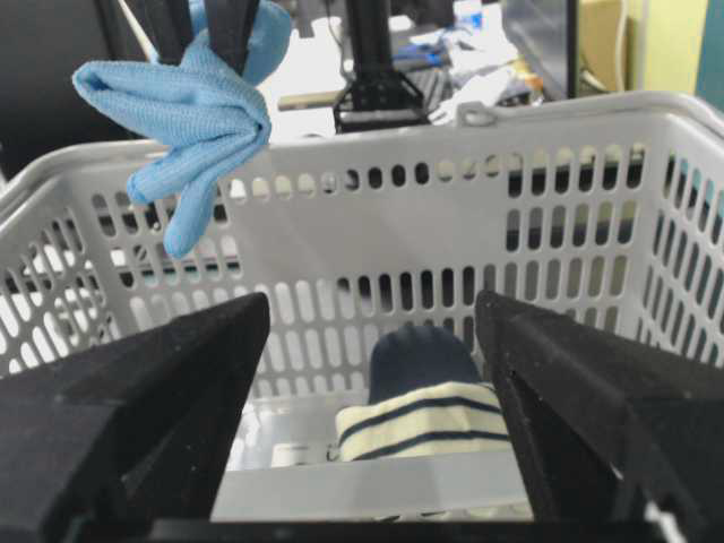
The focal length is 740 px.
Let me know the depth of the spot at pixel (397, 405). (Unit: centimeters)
Approximately 38.4 centimeters
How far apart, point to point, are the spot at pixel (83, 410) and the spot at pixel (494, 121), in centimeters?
Approximately 42.2 centimeters
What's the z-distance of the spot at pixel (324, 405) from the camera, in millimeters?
Approximately 528 millimeters
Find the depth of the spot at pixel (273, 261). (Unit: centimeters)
Approximately 51.7 centimeters
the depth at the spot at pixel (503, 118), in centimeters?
Approximately 47.0 centimeters
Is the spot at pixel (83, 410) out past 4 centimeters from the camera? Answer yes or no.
Yes
